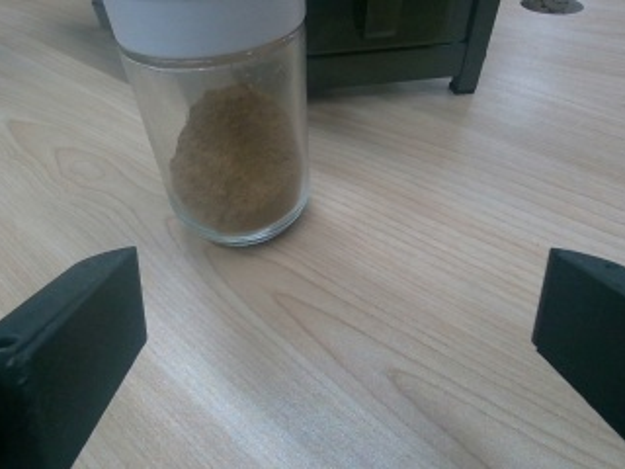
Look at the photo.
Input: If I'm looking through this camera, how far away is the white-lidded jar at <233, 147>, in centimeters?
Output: 13.1 cm
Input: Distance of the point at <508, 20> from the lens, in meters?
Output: 0.332 m
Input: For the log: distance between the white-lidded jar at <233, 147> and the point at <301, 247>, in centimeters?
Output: 5.3 cm
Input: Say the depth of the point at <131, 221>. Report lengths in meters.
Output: 0.180 m
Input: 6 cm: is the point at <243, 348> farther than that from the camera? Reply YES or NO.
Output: YES
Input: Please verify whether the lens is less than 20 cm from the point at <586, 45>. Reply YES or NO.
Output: NO
